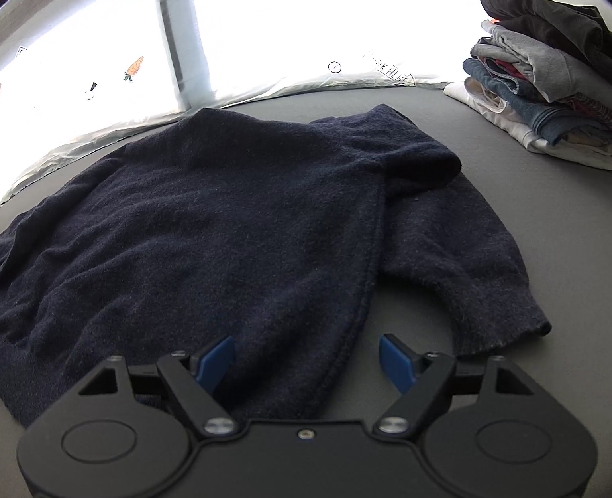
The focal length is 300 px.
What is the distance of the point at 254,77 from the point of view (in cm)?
55.7

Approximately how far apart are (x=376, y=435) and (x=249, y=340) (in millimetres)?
110

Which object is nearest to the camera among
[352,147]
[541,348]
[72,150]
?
[541,348]

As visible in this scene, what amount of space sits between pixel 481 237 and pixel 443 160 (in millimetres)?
80

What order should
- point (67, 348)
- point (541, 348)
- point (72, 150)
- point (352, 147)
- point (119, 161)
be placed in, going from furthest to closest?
point (72, 150), point (119, 161), point (352, 147), point (67, 348), point (541, 348)

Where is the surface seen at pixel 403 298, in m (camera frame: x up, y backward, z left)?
(-0.030, -0.175, -0.060)

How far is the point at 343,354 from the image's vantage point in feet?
0.47

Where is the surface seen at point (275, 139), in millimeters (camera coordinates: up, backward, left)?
(115, -295, 32)

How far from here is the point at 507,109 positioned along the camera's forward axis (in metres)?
0.34

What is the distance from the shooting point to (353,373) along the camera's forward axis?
0.477 feet

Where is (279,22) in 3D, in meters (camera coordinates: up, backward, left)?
(0.465, -0.477, 0.054)

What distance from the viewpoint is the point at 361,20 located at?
491 millimetres

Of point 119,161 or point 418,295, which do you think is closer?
point 418,295

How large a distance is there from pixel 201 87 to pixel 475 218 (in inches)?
23.04

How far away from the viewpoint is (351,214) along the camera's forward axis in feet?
0.69

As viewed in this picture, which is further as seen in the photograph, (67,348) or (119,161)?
(119,161)

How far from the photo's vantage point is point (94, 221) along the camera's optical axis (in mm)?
287

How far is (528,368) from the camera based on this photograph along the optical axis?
12.6 centimetres

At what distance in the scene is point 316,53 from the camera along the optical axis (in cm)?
54.1

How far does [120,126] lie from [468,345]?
0.77m

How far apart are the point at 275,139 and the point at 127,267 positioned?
0.629ft

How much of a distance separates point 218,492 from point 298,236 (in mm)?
182

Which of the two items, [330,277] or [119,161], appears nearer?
[330,277]
